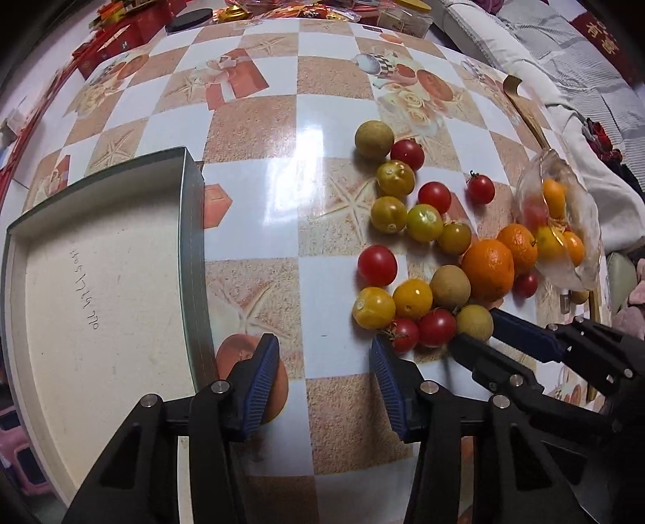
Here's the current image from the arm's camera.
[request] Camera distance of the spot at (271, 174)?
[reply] 12.3 centimeters.
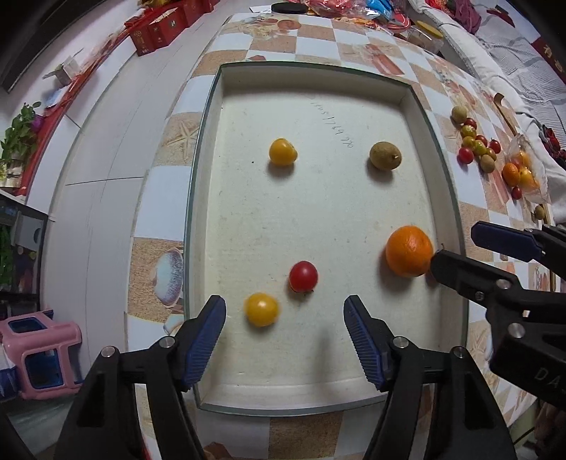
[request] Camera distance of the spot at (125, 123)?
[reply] 83.2 centimeters.
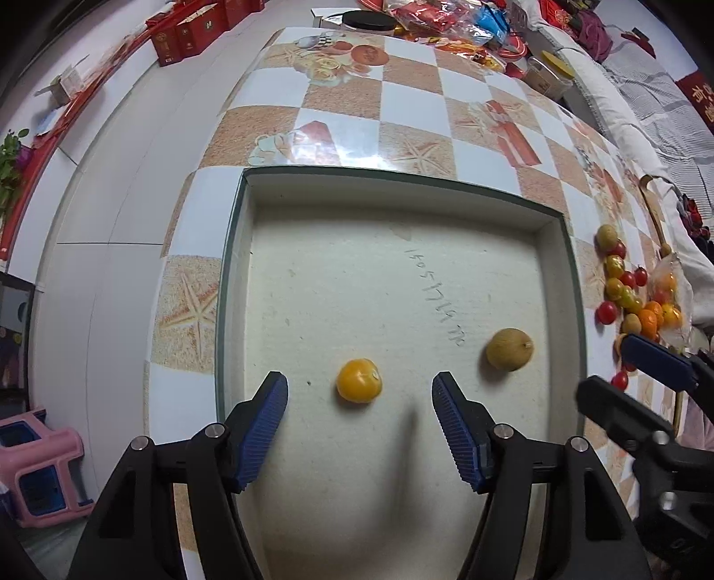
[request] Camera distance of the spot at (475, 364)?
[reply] 15.5 centimeters.
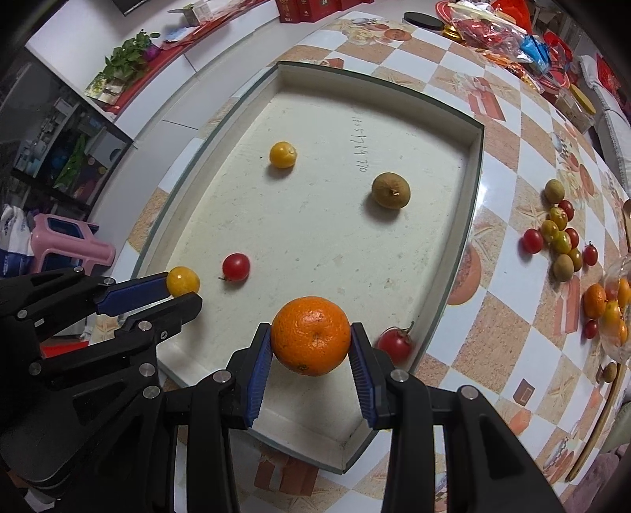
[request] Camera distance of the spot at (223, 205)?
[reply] 19.5 centimeters.
